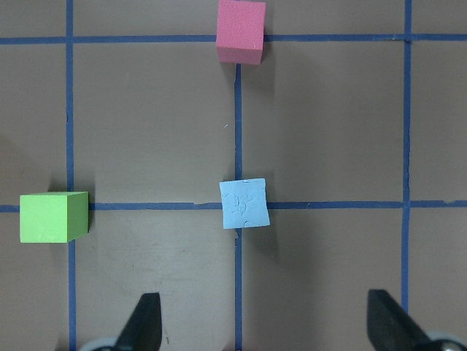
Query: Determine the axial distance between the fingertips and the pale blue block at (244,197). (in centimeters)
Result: 26.9 centimeters.
